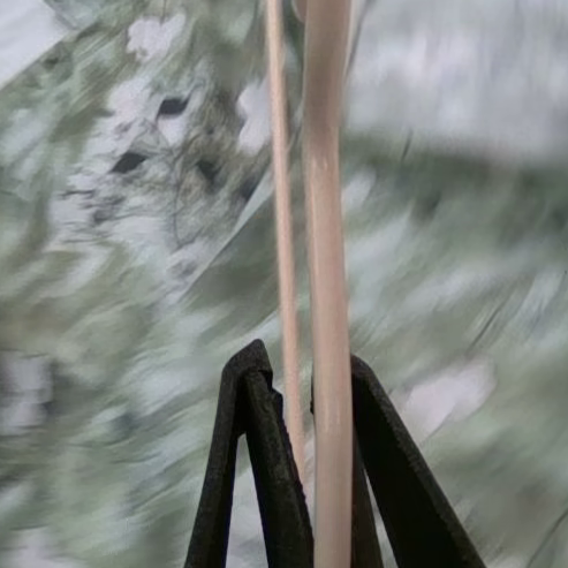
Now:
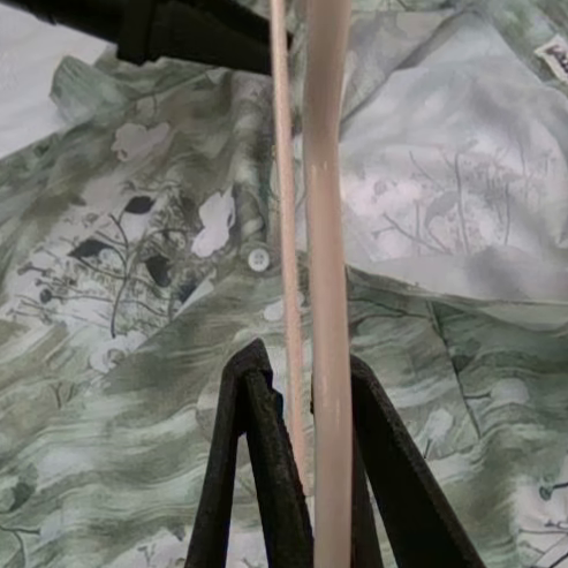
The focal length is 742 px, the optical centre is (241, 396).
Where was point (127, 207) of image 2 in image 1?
[160, 111]
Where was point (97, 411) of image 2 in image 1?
[182, 331]
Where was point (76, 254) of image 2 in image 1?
[118, 169]
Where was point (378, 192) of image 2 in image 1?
[433, 51]
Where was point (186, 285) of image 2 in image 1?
[242, 186]
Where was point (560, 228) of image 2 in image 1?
out of view
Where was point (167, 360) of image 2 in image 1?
[245, 268]
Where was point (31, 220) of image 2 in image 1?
[61, 141]
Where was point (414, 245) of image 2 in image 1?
[480, 113]
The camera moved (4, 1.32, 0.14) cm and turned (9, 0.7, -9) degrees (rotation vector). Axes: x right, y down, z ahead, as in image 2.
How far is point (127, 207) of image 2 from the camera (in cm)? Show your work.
Match in image 1: (160, 111)
Lens distortion: small
Without the rotation = (160, 111) rotated by (-9, -0.7, 9) degrees = (189, 228)
Disparity in x = 189 - 127 = 62 px
Pixels from centre = 189 - 241 = -52 px
Depth = (focal length * move right - pixels from centre * move ahead) / disparity = (742 * 4 - (-52) * 0.14) / 62 = (2968 - (-7.28)) / 62 = 2975.28 / 62 = 48.0 cm
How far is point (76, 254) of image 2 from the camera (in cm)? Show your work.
Match in image 1: (118, 169)
Lens distortion: small
Without the rotation = (118, 169) rotated by (-9, -0.7, 9) degrees = (140, 275)
Disparity in x = 140 - 76 = 64 px
Pixels from centre = 140 - 241 = -101 px
Depth = (focal length * move right - pixels from centre * move ahead) / disparity = (742 * 4 - (-101) * 0.14) / 64 = (2968 - (-14.14)) / 64 = 2982.14 / 64 = 46.6 cm
